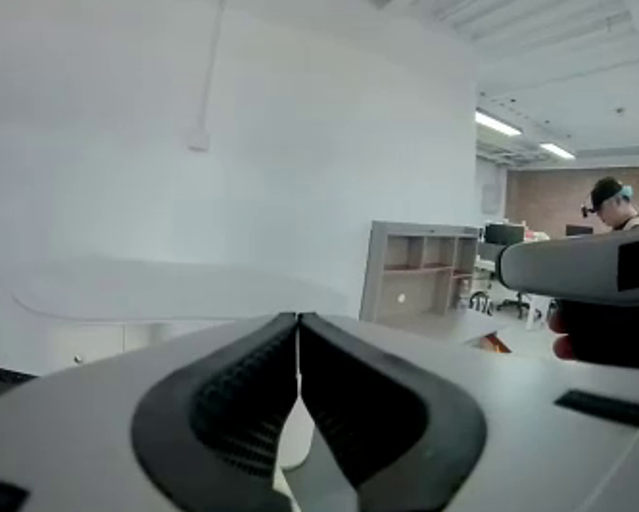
<question>How far is the surface at [217, 39] from me, looking through this camera? Roughly is fine. Say it as you would aloud.</question>
<answer>One hundred five centimetres</answer>
<question>Please report the distance between the lens and the surface at [164, 223]. Roughly is fine. Say it as you would aloud.</question>
<answer>One hundred seventeen centimetres</answer>
<question>In this image, is the surface at [497, 77] over 100 centimetres away from the camera? (yes/no)</question>
<answer>Yes</answer>
<question>Could you estimate how far the surface at [338, 227] is from the camera? Roughly is fine. Say it as you would aloud.</question>
<answer>One hundred fifty-five centimetres</answer>
<question>The surface at [73, 334] is how far from the camera? Roughly is fine. Say it as you would aloud.</question>
<answer>Seventy-one centimetres</answer>
